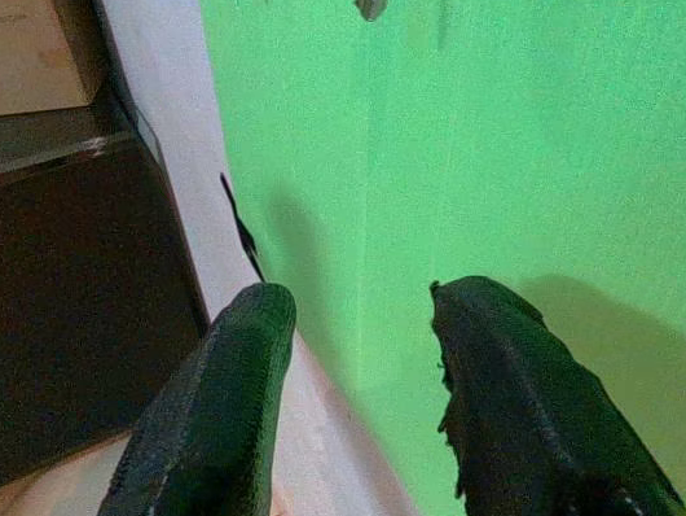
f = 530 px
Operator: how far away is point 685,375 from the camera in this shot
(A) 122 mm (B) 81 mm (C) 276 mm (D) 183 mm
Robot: B
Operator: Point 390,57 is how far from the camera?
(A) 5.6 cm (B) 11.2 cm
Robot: B
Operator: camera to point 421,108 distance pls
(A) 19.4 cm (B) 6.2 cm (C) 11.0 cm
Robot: C
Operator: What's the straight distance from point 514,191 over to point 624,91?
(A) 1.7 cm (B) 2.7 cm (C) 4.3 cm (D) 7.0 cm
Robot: B
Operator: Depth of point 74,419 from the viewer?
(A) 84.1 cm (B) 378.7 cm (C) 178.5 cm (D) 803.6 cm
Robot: A
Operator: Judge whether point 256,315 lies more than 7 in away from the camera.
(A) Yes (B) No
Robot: B
